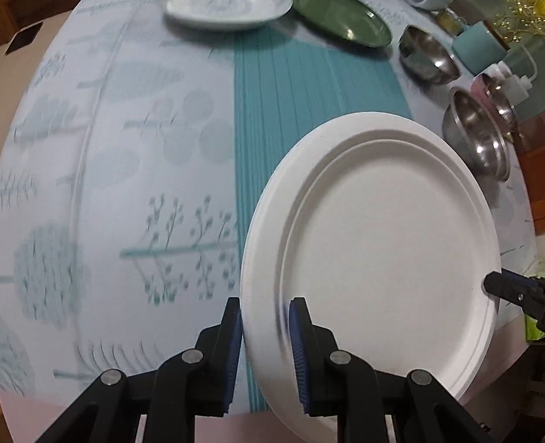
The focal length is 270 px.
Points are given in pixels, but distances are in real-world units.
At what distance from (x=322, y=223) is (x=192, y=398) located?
10.3 centimetres

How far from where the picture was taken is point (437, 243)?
6.66 inches

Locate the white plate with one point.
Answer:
(374, 257)

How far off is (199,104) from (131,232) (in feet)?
0.43

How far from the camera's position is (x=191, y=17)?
22.5 centimetres

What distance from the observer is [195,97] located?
0.23 meters

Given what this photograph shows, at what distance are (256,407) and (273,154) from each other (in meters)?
0.22

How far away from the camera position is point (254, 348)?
10.7 centimetres

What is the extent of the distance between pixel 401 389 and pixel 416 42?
1.492ft

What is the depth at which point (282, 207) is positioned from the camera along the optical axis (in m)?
0.12

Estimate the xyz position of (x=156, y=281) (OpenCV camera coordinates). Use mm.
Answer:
(-87, 44, 183)

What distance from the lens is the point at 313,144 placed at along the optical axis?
13.0cm

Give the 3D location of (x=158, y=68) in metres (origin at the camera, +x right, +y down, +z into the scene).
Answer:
(-0.116, -0.160, 0.226)

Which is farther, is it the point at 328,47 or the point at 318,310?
the point at 328,47

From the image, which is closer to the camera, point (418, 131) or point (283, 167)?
point (283, 167)

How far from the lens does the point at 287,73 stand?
0.26 metres

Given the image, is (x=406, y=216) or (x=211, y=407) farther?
(x=406, y=216)

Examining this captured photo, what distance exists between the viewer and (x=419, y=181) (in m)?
0.17
